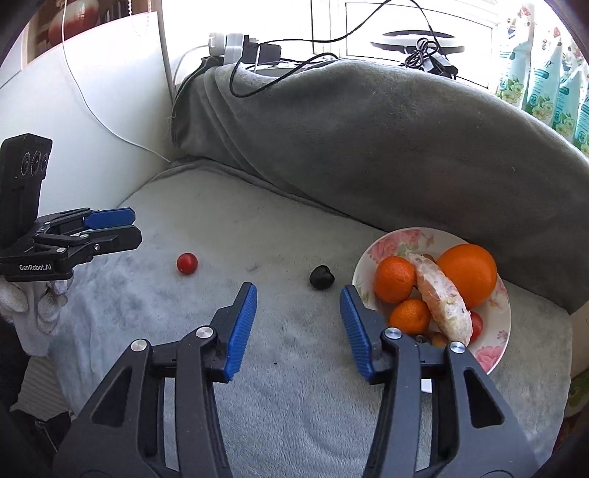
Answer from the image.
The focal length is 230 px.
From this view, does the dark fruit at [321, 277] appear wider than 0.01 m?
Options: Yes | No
Yes
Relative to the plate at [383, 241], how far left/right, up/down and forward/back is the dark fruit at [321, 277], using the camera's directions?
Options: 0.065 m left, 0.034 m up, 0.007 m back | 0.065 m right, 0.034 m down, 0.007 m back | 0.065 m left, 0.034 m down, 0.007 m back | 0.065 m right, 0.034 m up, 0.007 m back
0.065 m left, 0.034 m down, 0.007 m back
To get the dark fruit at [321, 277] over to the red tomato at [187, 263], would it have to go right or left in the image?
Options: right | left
left
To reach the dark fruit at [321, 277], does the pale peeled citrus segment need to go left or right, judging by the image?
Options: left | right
left
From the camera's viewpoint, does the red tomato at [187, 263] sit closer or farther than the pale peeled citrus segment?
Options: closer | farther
farther
